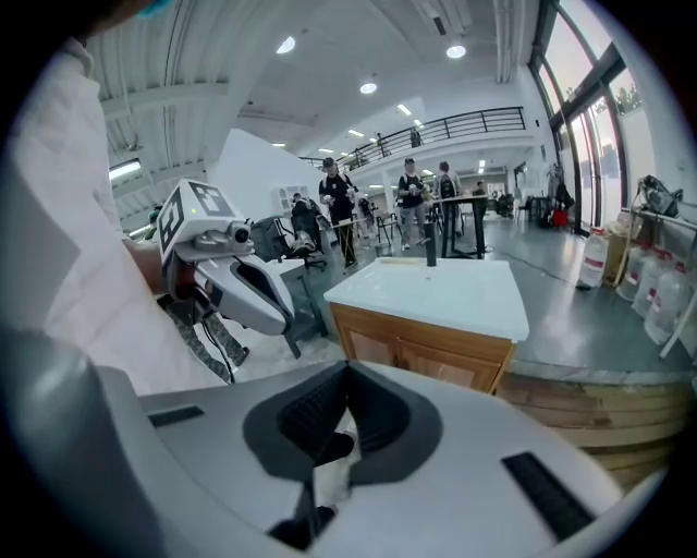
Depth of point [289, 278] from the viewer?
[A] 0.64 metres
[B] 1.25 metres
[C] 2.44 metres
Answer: B
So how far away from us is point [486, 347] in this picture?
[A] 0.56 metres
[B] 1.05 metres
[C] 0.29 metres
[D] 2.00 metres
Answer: C
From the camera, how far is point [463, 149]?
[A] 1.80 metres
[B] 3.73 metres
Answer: B
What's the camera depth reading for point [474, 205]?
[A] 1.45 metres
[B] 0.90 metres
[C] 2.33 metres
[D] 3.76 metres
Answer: A
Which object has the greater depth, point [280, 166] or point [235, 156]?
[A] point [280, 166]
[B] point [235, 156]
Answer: A
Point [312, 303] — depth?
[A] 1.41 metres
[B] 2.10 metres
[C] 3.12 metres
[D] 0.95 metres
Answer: A
